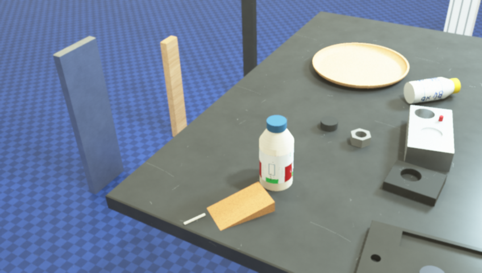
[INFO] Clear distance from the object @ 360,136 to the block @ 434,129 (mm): 60 mm
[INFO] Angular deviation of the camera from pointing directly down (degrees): 55 deg
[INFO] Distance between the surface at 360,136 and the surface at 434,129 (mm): 124 mm
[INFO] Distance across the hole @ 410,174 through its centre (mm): 32 mm
